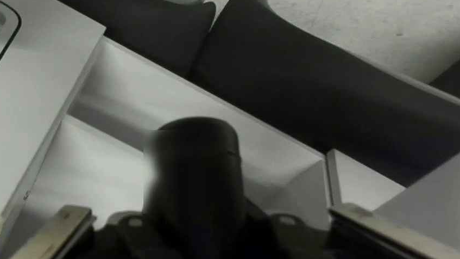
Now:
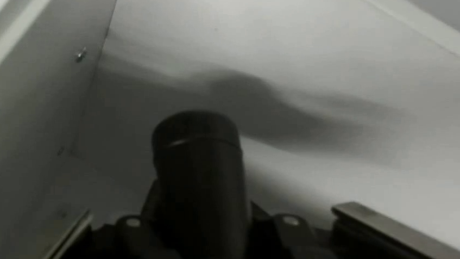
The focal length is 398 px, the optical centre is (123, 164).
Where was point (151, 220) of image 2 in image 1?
on the gripper
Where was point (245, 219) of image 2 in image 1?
on the gripper
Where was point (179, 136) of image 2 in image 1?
moved
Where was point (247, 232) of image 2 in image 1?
on the gripper
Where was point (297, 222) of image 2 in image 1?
on the gripper
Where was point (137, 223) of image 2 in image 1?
on the gripper
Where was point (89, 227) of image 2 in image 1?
on the gripper
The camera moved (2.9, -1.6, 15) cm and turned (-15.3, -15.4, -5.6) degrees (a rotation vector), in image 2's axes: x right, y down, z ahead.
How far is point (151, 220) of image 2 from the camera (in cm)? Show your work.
In image 1: it moves with the camera, so can't triangulate
Depth: about 13.1 cm
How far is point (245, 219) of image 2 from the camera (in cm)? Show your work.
In image 1: it moves with the camera, so can't triangulate
Depth: about 12.4 cm
